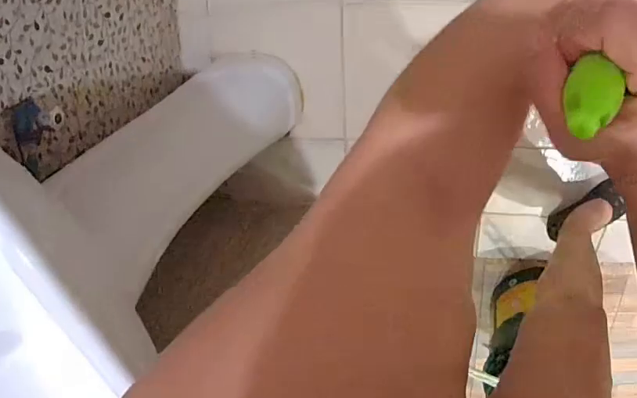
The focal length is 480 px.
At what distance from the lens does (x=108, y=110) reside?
84.3cm

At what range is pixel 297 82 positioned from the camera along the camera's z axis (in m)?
0.99

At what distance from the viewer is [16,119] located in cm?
62.7

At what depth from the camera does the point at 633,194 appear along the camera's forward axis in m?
0.22

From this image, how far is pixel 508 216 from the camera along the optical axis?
1.02 metres

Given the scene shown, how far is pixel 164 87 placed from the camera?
1.01m

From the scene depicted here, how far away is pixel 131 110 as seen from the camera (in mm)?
923
